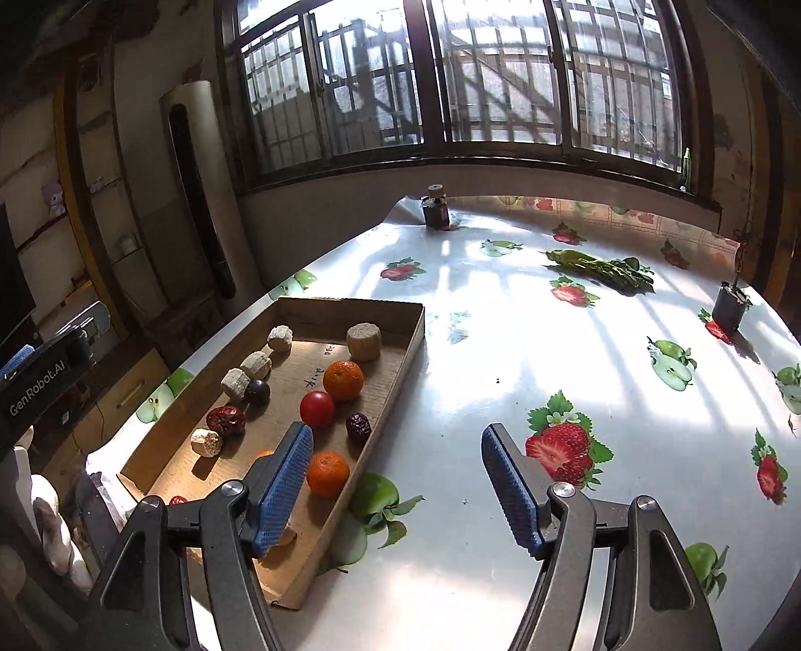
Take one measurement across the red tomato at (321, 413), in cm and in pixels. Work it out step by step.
Actual span ≈ 3.1 cm
Edges: (304, 396), (331, 423)
Apparent span = √((331 - 304)² + (423 - 396)²) = 38 px
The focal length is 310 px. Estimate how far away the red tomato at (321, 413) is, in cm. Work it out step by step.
Distance from the camera = focal length · actual span / apparent span = 310 · 3.1 / 38 = 25.3 cm
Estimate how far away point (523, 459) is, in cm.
8.7
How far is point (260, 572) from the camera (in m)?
0.152
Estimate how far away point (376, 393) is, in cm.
27.8
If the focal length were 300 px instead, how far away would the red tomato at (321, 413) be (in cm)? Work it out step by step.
Distance from the camera = focal length · actual span / apparent span = 300 · 3.1 / 38 = 24.5 cm
